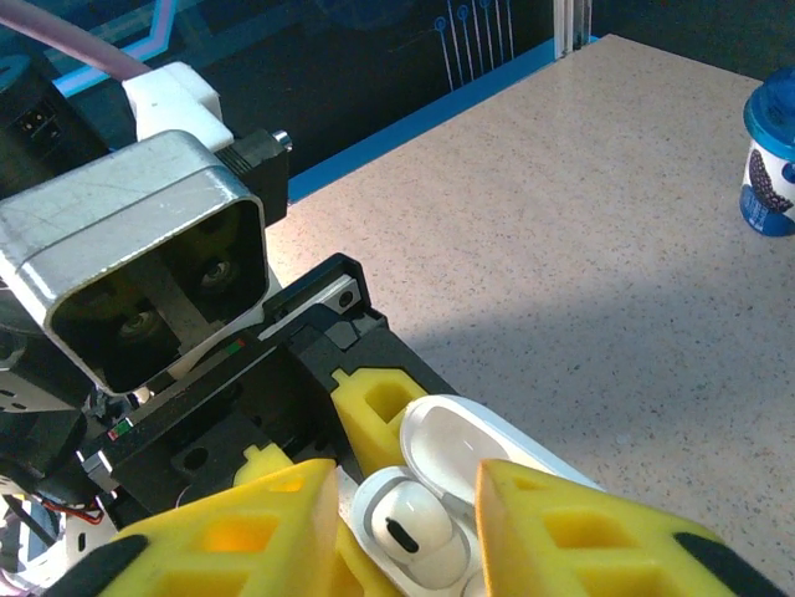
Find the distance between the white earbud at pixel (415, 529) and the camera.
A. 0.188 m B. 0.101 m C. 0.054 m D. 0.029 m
B.
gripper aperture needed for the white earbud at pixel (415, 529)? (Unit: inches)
0.6 in
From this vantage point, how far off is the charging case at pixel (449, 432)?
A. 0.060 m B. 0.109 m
B.
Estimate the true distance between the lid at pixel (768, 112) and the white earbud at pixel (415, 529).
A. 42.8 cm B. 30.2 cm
A.
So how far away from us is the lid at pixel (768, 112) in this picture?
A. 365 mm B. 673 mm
A.
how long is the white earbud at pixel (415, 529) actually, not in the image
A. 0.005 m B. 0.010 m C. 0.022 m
C.
